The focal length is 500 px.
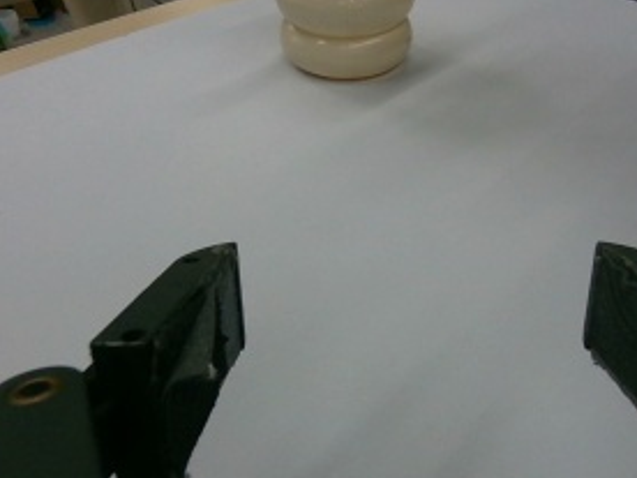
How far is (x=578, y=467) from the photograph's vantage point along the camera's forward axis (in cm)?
17.4

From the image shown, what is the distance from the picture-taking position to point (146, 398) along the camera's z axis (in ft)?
0.231

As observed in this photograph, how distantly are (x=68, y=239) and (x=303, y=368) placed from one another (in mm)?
149

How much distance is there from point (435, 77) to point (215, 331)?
34.2cm

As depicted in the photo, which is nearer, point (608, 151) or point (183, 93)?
point (608, 151)

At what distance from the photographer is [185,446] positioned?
0.076 m

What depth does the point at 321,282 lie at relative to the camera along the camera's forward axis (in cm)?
24.4

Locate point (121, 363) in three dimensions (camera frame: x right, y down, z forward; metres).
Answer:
(-0.026, 0.017, 0.070)

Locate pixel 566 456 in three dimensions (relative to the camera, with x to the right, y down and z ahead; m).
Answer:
(0.093, 0.081, 0.178)

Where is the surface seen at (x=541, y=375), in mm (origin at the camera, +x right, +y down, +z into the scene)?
(94, 57, 201)

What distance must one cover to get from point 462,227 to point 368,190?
0.060 m

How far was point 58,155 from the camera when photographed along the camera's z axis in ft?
1.085

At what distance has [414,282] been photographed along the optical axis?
0.240 metres

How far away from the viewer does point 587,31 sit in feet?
1.382

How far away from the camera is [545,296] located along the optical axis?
22.9cm

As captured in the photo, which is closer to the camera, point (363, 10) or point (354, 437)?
point (354, 437)

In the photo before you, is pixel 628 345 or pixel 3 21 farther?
pixel 3 21

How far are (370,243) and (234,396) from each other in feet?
0.334

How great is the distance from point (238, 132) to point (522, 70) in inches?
8.90

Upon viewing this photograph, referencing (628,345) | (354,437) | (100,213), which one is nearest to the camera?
(628,345)

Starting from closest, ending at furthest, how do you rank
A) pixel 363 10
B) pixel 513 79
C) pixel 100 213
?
pixel 100 213 < pixel 363 10 < pixel 513 79

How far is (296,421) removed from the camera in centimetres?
19.6

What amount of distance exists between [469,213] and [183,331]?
223mm
